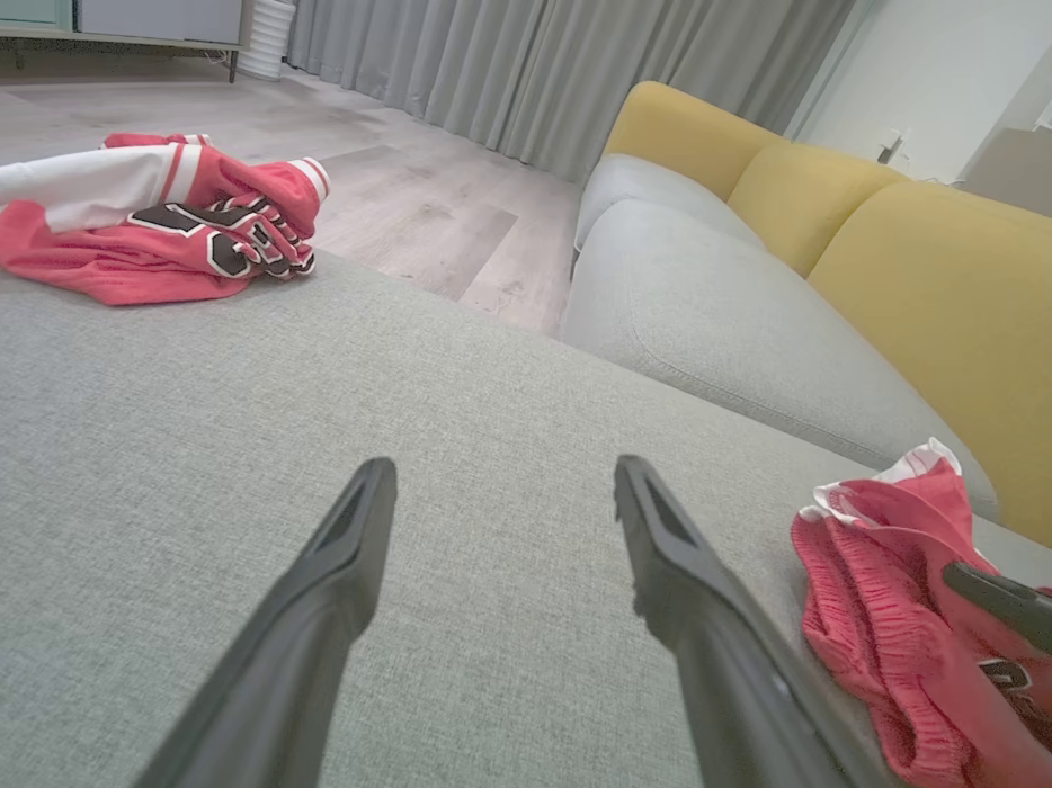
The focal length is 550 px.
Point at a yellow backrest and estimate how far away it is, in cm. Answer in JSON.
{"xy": [1045, 328], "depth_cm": 77.3}
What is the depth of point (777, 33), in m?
3.018
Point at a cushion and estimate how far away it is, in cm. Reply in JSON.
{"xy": [695, 311], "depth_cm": 75.8}
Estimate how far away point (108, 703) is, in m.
0.162
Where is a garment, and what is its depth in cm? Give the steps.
Position in the image: (149, 223)
Edges: (151, 137), (161, 302)
Apparent size = √((161 − 151)² + (302 − 137)²) = 165 px
True size ≈ 10.2 cm
Depth = focal length × true size / apparent size = 550 × 10.2 / 165 = 34.0 cm
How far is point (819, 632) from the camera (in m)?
0.252
